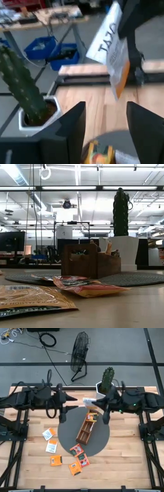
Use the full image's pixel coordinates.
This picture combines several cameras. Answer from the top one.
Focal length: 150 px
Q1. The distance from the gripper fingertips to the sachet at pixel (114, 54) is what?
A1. 6.1 cm.

